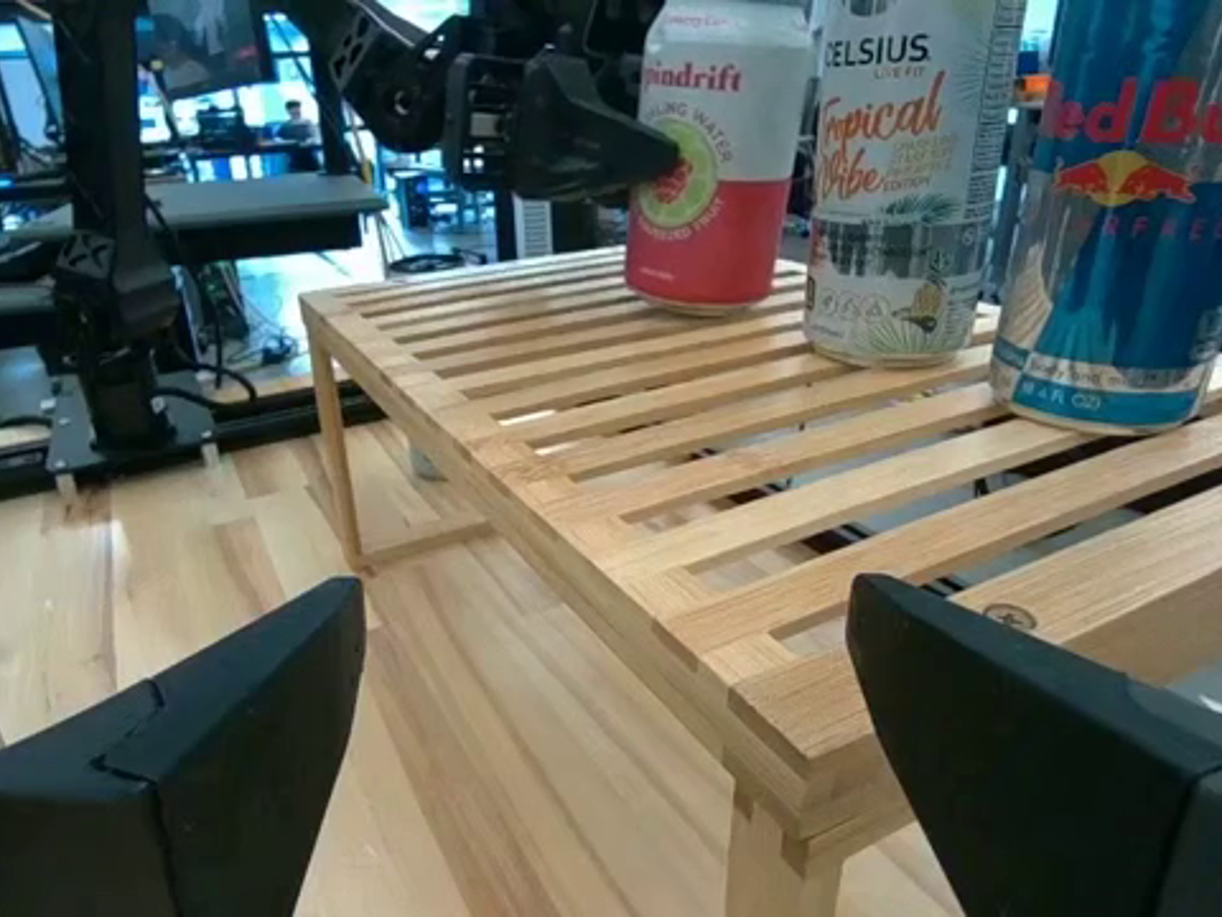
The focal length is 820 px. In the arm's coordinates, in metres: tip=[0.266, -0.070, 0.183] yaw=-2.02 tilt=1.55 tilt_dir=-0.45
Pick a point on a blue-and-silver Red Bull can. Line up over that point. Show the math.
Blue-and-silver Red Bull can: pixel (1136, 207)
Spot straight below the gripper: (619, 778)
Offset right in the picture ≈ 0.136 m
Offset up in the picture ≈ 0.111 m
Picture right, in the arm's axes = (cos(yaw), sin(yaw)) = (cos(-2.02), sin(-2.02)) = (-0.434, -0.901)
Picture up, in the arm's axes = (-sin(yaw), cos(yaw)) = (0.901, -0.434)
Move = offset right * picture right + offset up * picture up = 0.136 * (-0.434, -0.901) + 0.111 * (0.901, -0.434) = (0.041, -0.171) m
Goal = tip + move = (0.266, -0.070) + (0.041, -0.171) = (0.307, -0.241) m
Length of the move = sqrt(0.041^2 + (-0.171)^2) = 0.176 m
Lined up already (within 0.02 m)? 0.176 >= 0.02, so no
